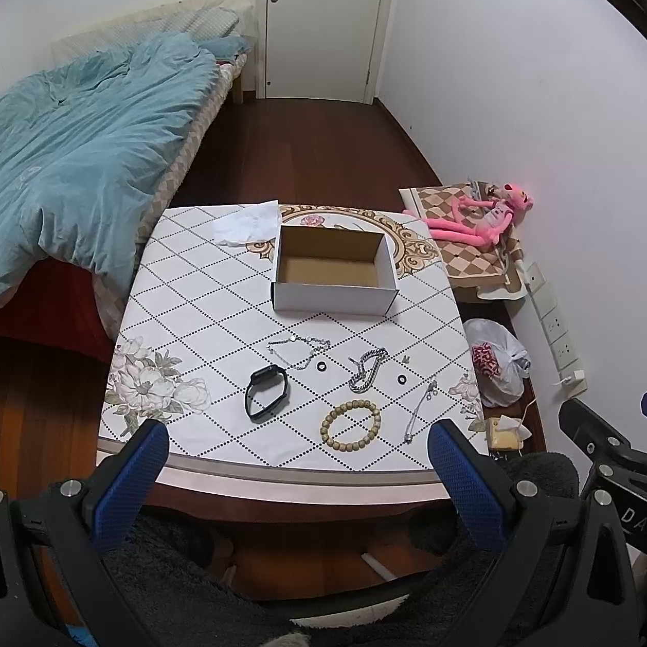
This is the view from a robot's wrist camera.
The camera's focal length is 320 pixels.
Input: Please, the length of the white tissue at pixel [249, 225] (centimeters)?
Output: 13.5cm.
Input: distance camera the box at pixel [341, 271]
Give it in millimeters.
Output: 533mm.
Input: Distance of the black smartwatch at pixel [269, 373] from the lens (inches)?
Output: 16.4in.
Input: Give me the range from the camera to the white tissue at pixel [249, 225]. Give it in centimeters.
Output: 57.1cm.
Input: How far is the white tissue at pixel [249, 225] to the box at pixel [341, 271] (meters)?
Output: 0.196m.
